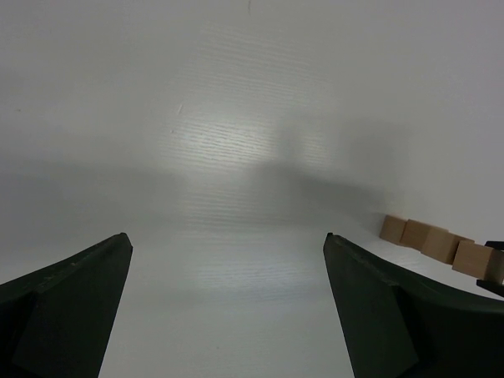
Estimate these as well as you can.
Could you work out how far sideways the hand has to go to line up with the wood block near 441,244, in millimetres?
208 right

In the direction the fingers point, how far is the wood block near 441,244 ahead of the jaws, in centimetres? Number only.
9.1

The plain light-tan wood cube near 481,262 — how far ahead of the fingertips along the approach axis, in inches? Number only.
2.4

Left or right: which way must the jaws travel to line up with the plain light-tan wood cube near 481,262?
right

